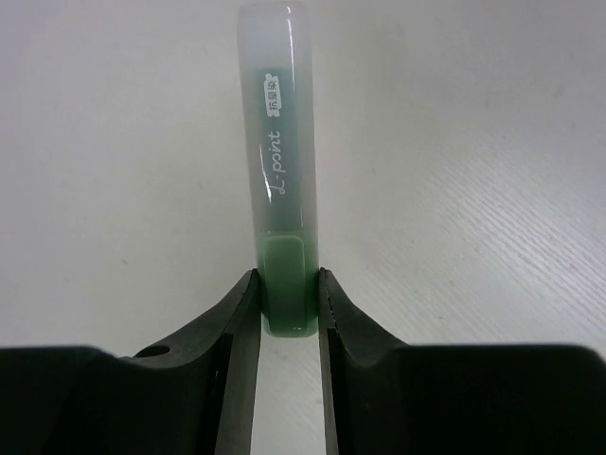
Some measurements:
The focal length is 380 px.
closer to viewer the surface at column 294, row 194 vs the surface at column 508, row 278:
surface at column 294, row 194
distance camera to the surface at column 515, row 170 (centimetres):
21.0
further back: the surface at column 151, row 51 or the surface at column 454, row 264:
surface at column 151, row 51
depth reading for the surface at column 338, row 240 (centimetres):
23.5
the surface at column 515, row 170 ↔ the surface at column 454, row 264 distance (centimetres):
6.4
sensor-to-surface at column 521, row 26 distance (centimetres):
21.0
